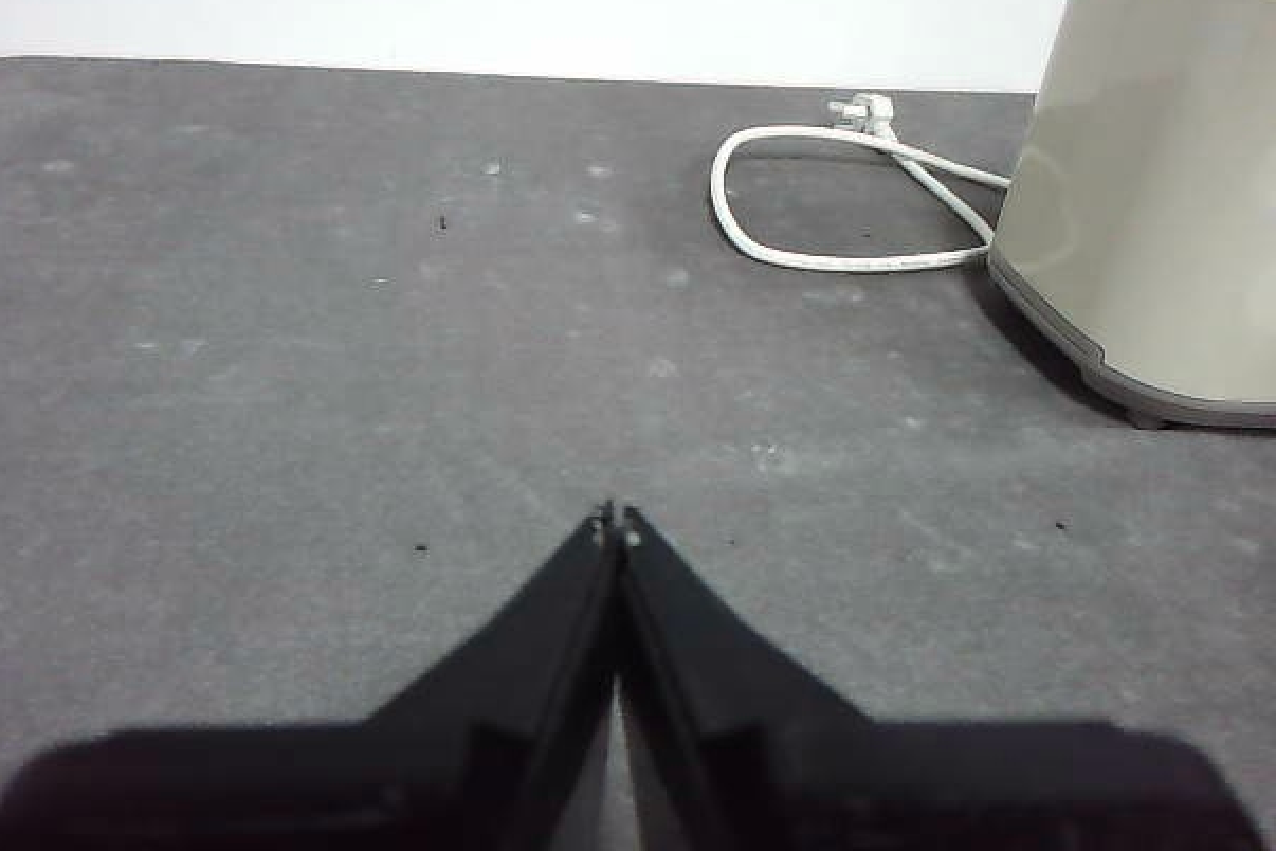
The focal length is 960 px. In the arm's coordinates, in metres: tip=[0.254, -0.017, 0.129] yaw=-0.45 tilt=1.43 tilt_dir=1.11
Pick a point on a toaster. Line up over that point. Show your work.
Toaster: at (1160, 153)
Where the gripper would land: below the image
Offset right in the image ≈ 0.201 m
Offset up in the image ≈ 0.239 m
Image right, in the arm's axes = (cos(yaw), sin(yaw)) = (cos(-0.45), sin(-0.45)) = (0.900, -0.435)
Image up, in the arm's axes = (-sin(yaw), cos(yaw)) = (0.435, 0.900)
Move = offset right · image right + offset up · image up = 0.201 · (0.900, -0.435) + 0.239 · (0.435, 0.900) = (0.285, 0.128) m
New position = tip + move = (0.254, -0.017) + (0.285, 0.128) = (0.539, 0.111) m
Length of the move = √(0.285² + 0.128²) = 0.312 m
Lined up before the move (within 0.02 m)? 0.312 ≥ 0.02, so no
